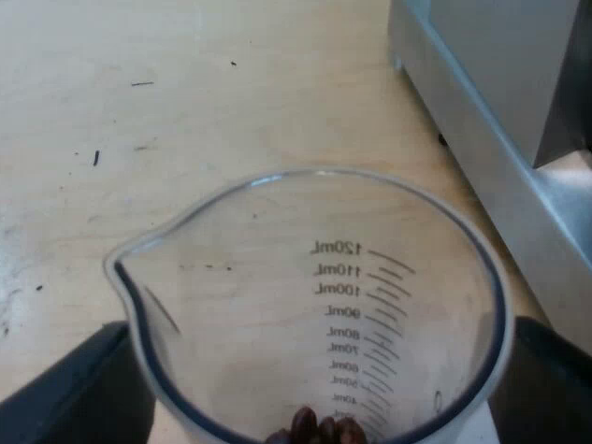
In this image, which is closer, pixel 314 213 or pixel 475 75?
pixel 314 213

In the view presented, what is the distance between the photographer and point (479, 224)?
0.804 feet

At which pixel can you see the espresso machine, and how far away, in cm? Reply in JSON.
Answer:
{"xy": [521, 110], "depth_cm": 19.5}

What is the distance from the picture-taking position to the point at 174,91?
0.332m

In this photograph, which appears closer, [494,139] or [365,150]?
[494,139]

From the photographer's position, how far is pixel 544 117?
183 millimetres

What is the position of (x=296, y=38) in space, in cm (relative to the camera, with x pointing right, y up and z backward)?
(0.0, 11.8, -37.0)

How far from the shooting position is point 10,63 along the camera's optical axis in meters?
0.364

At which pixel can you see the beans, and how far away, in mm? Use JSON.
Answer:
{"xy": [315, 430], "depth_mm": 149}

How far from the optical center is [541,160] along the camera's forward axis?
0.628 feet

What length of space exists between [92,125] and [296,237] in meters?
0.235

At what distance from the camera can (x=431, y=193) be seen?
0.858 feet

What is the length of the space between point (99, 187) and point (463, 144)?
0.169 meters

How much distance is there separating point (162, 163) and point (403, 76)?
0.487 feet

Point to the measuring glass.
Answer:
[306,268]

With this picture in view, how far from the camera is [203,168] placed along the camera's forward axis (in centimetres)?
28.1

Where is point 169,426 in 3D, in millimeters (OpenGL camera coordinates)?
(-42, -68, -187)

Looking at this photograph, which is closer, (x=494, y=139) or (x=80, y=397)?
(x=80, y=397)

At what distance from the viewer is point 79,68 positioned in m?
0.354
